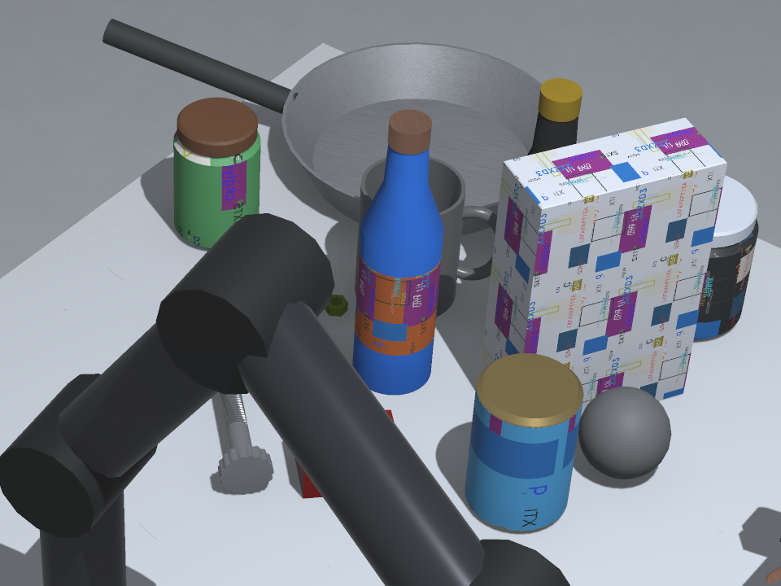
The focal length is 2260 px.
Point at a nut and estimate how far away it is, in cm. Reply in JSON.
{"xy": [338, 308], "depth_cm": 175.6}
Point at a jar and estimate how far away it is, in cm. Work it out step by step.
Pixel: (215, 168)
Endpoints: (173, 173), (259, 173)
Apparent size = 259 - 173 = 86 px
Physical size ≈ 6.8 cm
Depth = focal length * physical size / apparent size = 2260 * 6.8 / 86 = 178.7 cm
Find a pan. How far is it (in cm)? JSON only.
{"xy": [362, 102], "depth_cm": 196.9}
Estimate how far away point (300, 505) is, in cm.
160.4
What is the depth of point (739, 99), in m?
3.507
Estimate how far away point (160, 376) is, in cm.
123.7
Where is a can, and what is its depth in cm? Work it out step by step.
Pixel: (523, 441)
Endpoints: (512, 531), (534, 354)
Apparent size = sqrt((534 - 512)^2 + (531 - 354)^2) = 178 px
Physical size ≈ 12.6 cm
Depth = focal length * physical size / apparent size = 2260 * 12.6 / 178 = 160.0 cm
